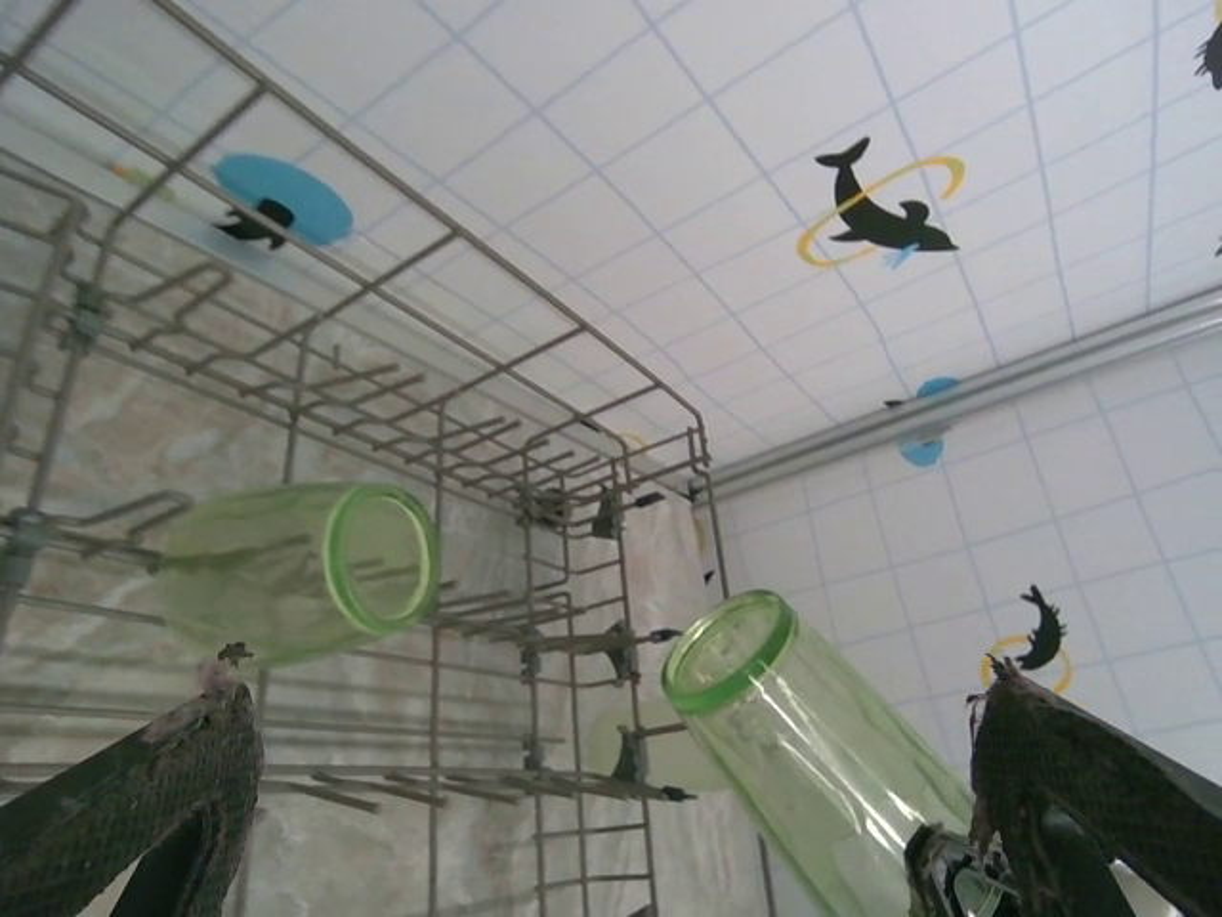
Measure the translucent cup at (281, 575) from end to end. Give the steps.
Actual span ≈ 11.1 cm
Edge pixels: (164, 594), (437, 550)
Apparent span = √((437 - 164)² + (594 - 550)²) = 277 px
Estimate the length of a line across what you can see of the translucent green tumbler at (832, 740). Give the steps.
Actual span ≈ 6.8 cm
Edge pixels: (751, 812), (882, 697)
Apparent span = √((882 - 751)² + (812 - 697)²) = 174 px
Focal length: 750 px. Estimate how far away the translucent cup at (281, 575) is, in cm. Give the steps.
Depth = focal length × actual span / apparent span = 750 × 11.1 / 277 = 30.1 cm
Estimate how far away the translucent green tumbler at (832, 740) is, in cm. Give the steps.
Depth = focal length × actual span / apparent span = 750 × 6.8 / 174 = 29.3 cm
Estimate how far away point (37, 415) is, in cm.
33.8
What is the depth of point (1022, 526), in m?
0.775
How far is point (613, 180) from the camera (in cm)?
49.8
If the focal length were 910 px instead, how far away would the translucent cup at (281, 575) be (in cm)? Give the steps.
Depth = focal length × actual span / apparent span = 910 × 11.1 / 277 = 36.5 cm
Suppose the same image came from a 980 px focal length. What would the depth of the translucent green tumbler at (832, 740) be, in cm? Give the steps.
Depth = focal length × actual span / apparent span = 980 × 6.8 / 174 = 38.3 cm
